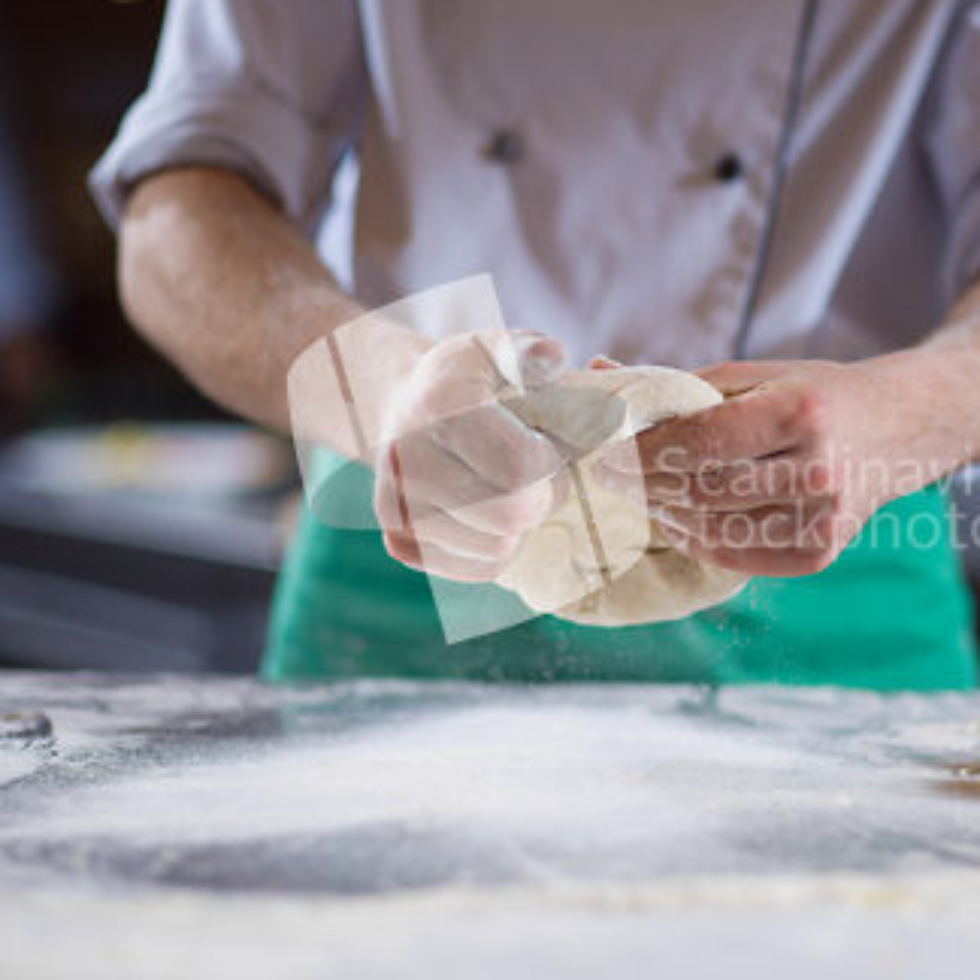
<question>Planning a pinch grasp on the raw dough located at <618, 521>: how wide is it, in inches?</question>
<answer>roughly 4.8 in</answer>
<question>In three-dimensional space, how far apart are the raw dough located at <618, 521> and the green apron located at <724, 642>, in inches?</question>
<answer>They're about 5.1 in apart.</answer>
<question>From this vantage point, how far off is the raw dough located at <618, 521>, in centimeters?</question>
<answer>82.5 cm.</answer>
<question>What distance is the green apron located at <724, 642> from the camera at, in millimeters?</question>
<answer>Looks like 922 mm.</answer>
